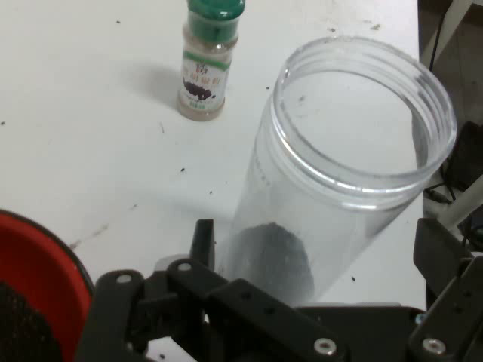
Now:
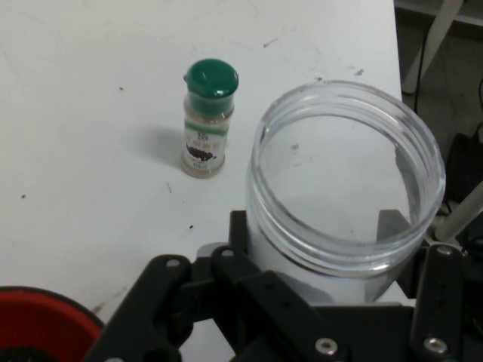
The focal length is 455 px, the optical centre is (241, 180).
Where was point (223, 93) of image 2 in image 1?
[226, 15]
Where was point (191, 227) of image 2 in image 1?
[183, 170]
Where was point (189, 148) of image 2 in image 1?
[186, 83]
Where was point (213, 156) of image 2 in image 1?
[211, 95]
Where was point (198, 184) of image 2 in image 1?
[193, 126]
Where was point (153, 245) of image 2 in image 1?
[140, 185]
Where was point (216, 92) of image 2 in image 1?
[219, 13]
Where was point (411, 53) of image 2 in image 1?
[427, 33]
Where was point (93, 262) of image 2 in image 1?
[73, 197]
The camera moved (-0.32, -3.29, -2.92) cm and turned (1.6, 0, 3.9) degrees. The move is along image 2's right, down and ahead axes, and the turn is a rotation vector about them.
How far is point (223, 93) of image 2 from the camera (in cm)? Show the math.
Match in image 1: (226, 15)
Lens distortion: small
Without the rotation = (226, 15) rotated by (-1.6, 0, -3.9) degrees = (215, 31)
Shift in y = 31 − 93 = -62 px
Pixels from centre = 31 − 180 = -149 px
Depth = (focal length × move down − pixels from centre × move ahead) ÷ shift = (455 × (-3.29) − (-149) × (-2.92)) ÷ (-62) = (-1496.95 − 435.08) ÷ (-62) = -1932.03 ÷ (-62) = 31.2 cm
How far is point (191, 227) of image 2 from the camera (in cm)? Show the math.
Match in image 1: (183, 170)
Lens distortion: small
Without the rotation = (183, 170) rotated by (-1.6, 0, -3.9) degrees = (183, 187)
Shift in y = 187 − 227 = -40 px
Pixels from centre = 187 − 180 = 7 px
Depth = (focal length × move down − pixels from centre × move ahead) ÷ shift = (455 × (-3.29) − 7 × (-2.92)) ÷ (-40) = (-1496.95 − (-20.44)) ÷ (-40) = -1476.51 ÷ (-40) = 36.9 cm
